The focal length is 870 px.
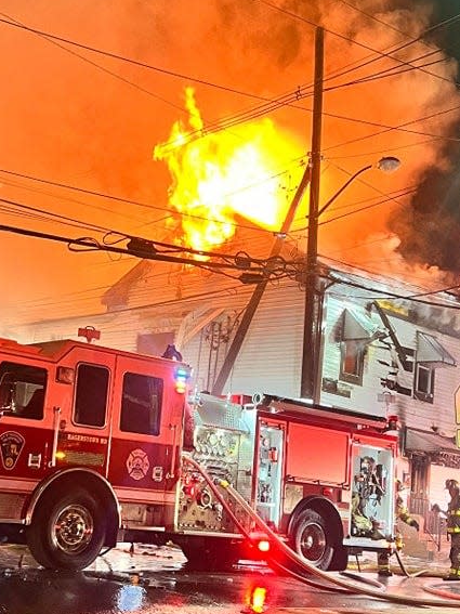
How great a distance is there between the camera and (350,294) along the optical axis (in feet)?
68.8

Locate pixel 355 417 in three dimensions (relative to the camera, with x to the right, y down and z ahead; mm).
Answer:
(1835, 1617, 12807)

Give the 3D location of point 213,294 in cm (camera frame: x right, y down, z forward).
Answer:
(-44, -35, 2327)

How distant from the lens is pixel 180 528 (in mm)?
10024

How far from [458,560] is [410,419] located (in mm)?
10126

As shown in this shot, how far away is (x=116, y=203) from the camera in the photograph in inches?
882

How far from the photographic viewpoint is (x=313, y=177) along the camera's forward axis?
52.3 ft

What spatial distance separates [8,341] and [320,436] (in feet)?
16.5

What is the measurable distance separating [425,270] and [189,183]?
7.24 metres

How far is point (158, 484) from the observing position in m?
9.83

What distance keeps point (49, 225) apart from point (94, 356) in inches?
459

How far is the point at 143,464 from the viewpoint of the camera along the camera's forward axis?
9.72 metres

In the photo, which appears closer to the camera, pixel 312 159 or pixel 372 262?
pixel 312 159

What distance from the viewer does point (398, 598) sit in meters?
9.50

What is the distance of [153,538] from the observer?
9899mm

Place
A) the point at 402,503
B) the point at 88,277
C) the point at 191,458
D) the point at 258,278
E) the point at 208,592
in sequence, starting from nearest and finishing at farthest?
the point at 208,592 < the point at 191,458 < the point at 402,503 < the point at 258,278 < the point at 88,277

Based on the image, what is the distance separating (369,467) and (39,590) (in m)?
6.69

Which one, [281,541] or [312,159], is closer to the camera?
[281,541]

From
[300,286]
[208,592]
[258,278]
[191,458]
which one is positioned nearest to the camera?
[208,592]

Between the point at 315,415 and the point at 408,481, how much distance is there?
11.0 metres

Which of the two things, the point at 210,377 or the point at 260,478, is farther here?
the point at 210,377

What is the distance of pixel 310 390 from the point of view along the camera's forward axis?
1478 cm

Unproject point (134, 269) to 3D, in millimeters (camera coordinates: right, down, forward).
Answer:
(-2861, -1137, 26053)
